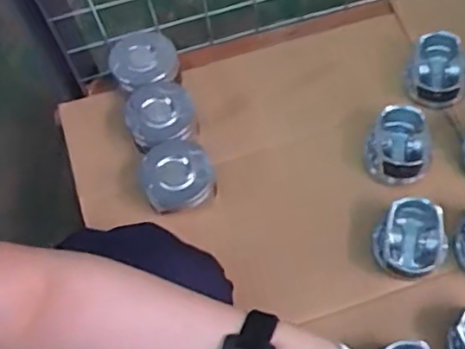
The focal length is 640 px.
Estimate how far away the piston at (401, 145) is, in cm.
70.6
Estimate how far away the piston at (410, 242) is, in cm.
66.4
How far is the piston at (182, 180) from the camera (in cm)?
68.1
